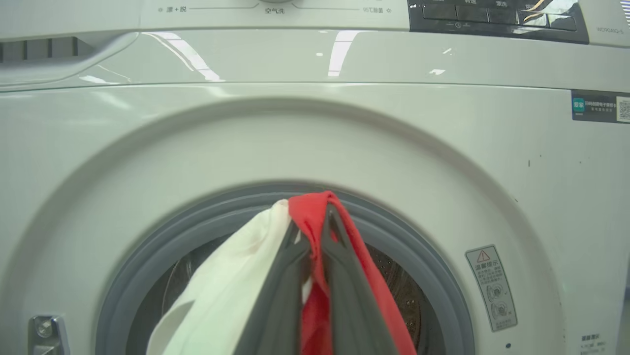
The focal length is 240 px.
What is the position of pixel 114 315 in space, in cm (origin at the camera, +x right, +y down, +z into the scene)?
(-16.2, 11.8, 18.6)

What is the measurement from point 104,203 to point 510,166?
30.2 cm

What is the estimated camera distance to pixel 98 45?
0.176 metres

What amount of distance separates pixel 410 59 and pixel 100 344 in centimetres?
33.6

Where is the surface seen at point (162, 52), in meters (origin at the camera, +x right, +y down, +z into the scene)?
(-0.112, -0.087, 0.174)

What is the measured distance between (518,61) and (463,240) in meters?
0.143

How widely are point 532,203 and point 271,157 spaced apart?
0.635 ft

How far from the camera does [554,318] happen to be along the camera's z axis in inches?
7.23

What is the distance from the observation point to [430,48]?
0.174 meters

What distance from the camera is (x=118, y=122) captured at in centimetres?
17.2

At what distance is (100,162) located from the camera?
0.572ft

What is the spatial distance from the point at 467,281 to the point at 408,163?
11.2 cm

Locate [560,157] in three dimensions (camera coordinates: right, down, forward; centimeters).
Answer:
(18.1, -1.0, 16.8)

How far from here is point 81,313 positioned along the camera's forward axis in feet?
0.613

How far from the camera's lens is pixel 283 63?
0.572ft

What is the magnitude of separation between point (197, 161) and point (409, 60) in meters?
0.172

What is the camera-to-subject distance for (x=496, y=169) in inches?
6.61

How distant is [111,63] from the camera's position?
174 mm
